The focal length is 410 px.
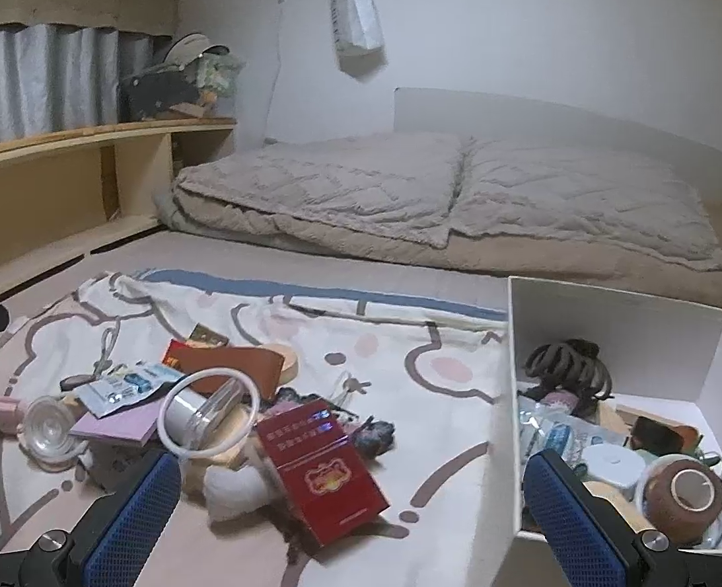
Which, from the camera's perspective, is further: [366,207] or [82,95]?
[82,95]

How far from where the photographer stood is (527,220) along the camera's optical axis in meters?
0.785

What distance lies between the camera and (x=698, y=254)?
66.8cm

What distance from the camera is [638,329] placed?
0.339 meters

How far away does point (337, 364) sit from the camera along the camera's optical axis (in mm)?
427

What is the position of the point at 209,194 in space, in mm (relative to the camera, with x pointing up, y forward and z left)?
(252, 941, 372)

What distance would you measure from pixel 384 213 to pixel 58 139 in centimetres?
73.7

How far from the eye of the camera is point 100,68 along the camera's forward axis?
3.177 ft

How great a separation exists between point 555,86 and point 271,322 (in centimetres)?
102.6

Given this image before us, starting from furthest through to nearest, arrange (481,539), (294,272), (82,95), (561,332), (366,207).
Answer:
(82,95) → (366,207) → (294,272) → (561,332) → (481,539)

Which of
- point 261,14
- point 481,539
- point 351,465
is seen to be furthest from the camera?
point 261,14

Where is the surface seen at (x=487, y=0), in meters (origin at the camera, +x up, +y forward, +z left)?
(0.863, 0.924, -0.363)

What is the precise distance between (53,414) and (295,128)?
1.164 metres

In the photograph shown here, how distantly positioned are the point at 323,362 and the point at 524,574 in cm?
33.4

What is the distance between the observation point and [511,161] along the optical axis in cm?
86.4

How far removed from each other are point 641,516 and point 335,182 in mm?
866

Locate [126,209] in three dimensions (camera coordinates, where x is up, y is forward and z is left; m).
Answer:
(0.279, 1.112, 0.728)

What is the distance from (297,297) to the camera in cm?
54.1

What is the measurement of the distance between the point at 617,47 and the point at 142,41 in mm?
1529

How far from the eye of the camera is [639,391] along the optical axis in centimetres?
35.7

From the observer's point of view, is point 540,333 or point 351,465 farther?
point 540,333

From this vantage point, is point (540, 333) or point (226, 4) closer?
point (540, 333)

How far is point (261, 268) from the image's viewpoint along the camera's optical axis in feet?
2.531
